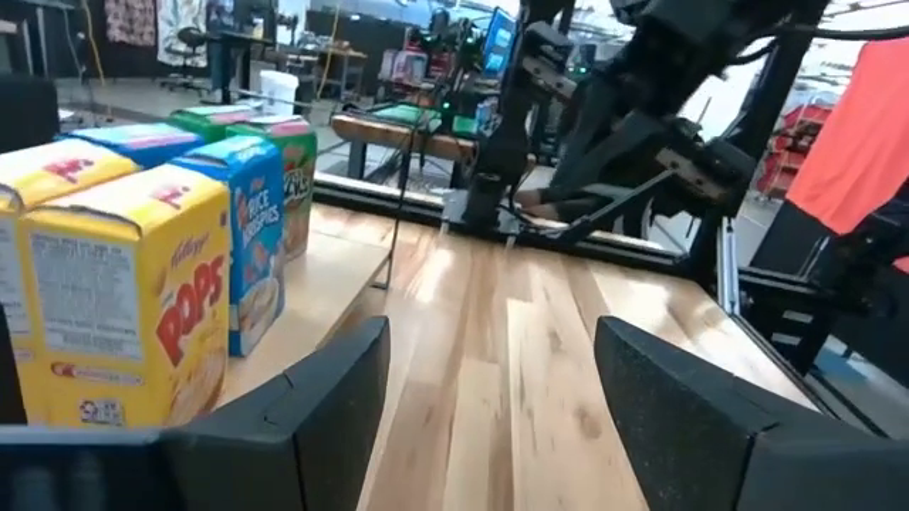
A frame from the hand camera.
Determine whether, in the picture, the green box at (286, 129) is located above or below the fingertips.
Above
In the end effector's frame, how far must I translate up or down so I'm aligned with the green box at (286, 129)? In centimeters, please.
Up by 2.7 centimeters
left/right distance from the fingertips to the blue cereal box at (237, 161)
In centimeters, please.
Left by 13.6 centimeters
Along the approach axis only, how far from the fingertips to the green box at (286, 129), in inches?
11.7 inches
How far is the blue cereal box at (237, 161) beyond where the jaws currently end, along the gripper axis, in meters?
0.167 meters
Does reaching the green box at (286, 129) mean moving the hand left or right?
Left
